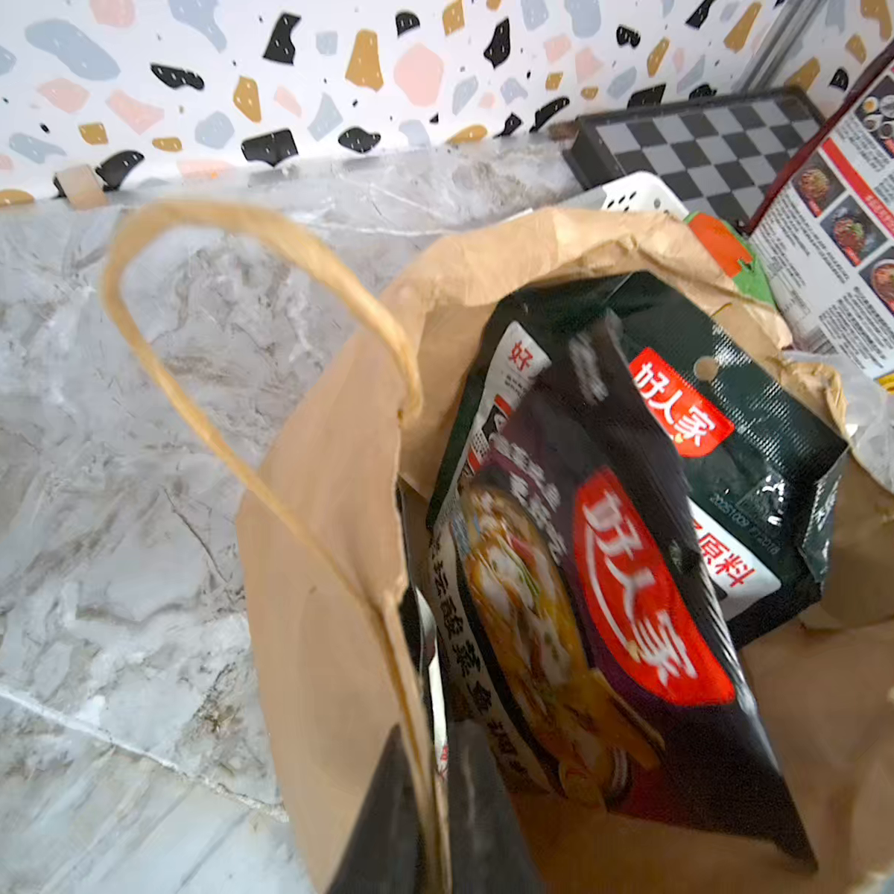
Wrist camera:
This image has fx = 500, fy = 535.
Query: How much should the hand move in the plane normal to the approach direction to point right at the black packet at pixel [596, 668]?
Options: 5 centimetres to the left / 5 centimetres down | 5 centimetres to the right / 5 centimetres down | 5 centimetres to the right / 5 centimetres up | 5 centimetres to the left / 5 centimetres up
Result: 5 centimetres to the right / 5 centimetres down
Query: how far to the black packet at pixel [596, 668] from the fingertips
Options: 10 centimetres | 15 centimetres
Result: 10 centimetres
